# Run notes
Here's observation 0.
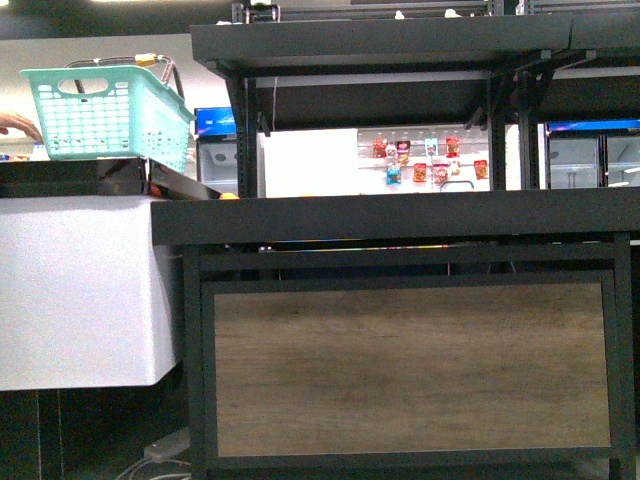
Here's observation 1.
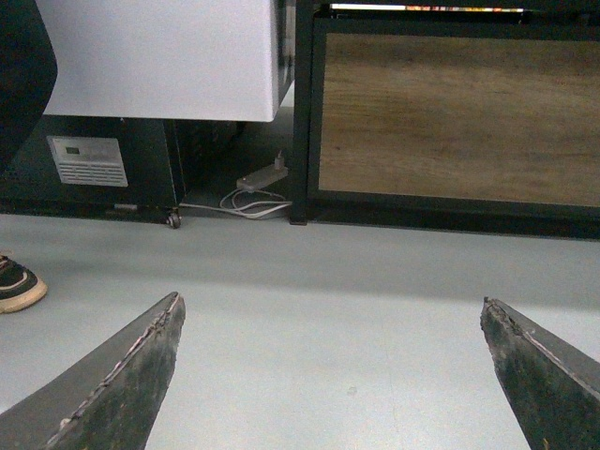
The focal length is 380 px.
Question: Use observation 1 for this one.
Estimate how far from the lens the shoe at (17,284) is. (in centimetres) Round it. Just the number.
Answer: 84

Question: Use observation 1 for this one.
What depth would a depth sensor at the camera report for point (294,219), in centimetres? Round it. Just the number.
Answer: 115

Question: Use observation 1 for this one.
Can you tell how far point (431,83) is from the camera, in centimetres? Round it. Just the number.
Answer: 92

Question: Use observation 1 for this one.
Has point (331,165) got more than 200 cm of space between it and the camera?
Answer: No.

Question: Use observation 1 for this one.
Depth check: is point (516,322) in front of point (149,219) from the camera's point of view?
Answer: Yes.

